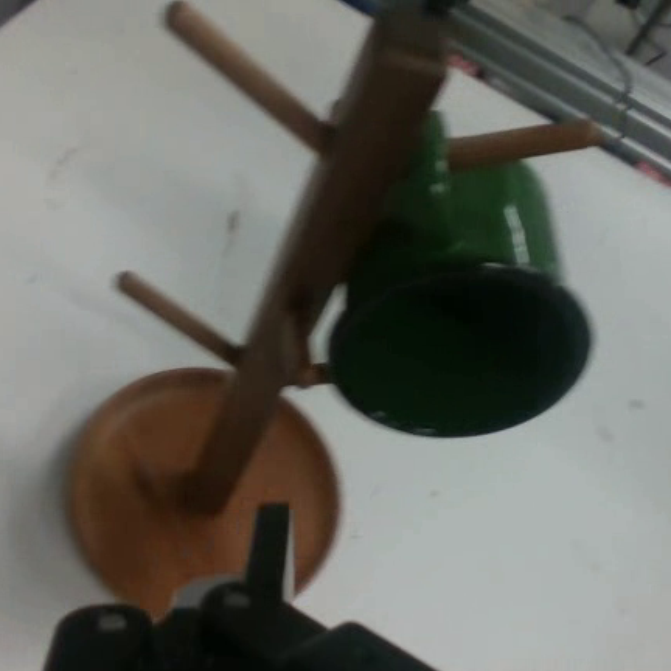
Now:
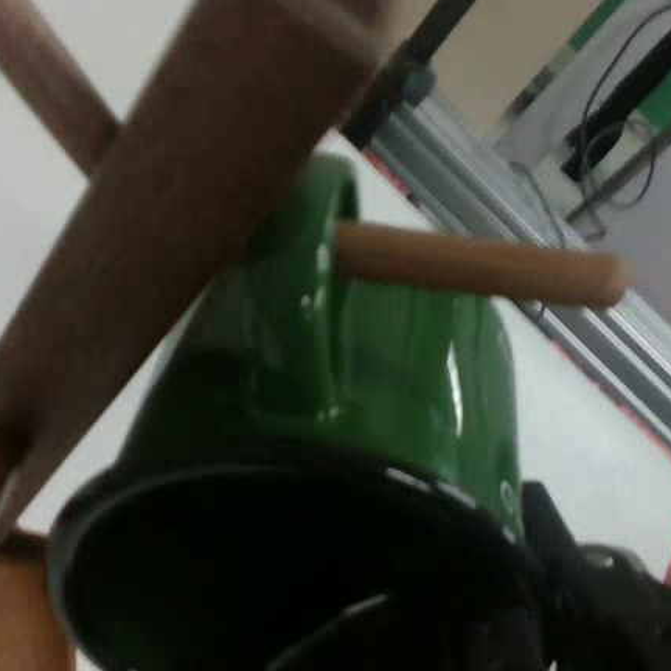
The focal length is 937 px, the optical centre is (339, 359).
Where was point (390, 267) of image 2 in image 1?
[472, 160]
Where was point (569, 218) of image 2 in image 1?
[629, 49]
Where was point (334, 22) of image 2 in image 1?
[423, 67]
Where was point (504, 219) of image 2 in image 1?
[568, 70]
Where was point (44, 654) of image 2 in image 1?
[311, 467]
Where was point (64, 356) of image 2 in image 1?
[321, 248]
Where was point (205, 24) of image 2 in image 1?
[368, 82]
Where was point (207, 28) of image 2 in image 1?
[369, 83]
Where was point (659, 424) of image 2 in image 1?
out of view
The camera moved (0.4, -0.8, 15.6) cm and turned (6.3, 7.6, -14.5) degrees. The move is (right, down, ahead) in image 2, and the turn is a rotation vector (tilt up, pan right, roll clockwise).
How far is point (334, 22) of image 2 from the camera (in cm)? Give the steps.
Match in image 1: (423, 67)
Lens distortion: small
Without the rotation = (423, 67) rotated by (-6.3, -7.6, 14.5) degrees = (354, 191)
Parallax in y = 191 − 22 = 169 px
Pixels from centre = 191 − 359 = -168 px
Depth = (focal length × move down − pixels from centre × move ahead) / parallax = (937 × (-0.8) − (-168) × 15.6) / 169 = (-749.6 − (-2620.8)) / 169 = 1871.2 / 169 = 11.1 cm
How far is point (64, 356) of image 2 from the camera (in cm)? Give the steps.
Match in image 1: (321, 248)
Lens distortion: small
Without the rotation = (321, 248) rotated by (-6.3, -7.6, 14.5) degrees = (213, 333)
Parallax in x = 213 − 64 = 149 px
Pixels from centre = 213 − 339 = -126 px
Depth = (focal length × move right − pixels from centre × move ahead) / parallax = (937 × 0.4 − (-126) × 15.6) / 149 = (374.8 − (-1965.6)) / 149 = 2340.4 / 149 = 15.7 cm
